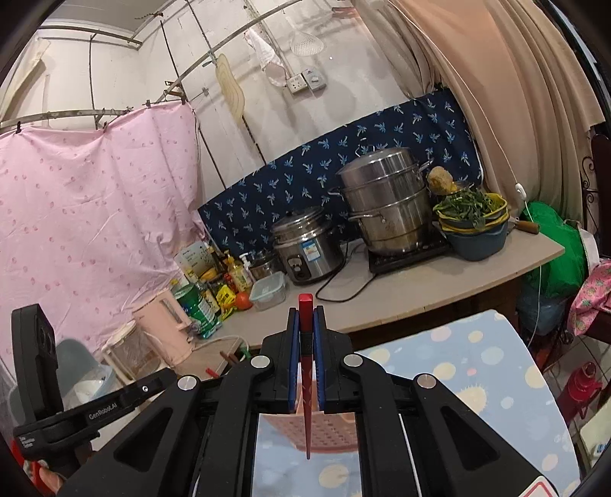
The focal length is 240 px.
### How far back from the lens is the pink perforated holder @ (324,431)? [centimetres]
28.1 cm

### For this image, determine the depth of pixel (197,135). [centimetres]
115.6 cm

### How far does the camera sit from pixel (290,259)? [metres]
0.890 m

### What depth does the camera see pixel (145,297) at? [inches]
31.8 in

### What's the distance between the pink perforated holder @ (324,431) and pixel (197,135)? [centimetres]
147.1 cm

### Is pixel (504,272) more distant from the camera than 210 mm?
yes

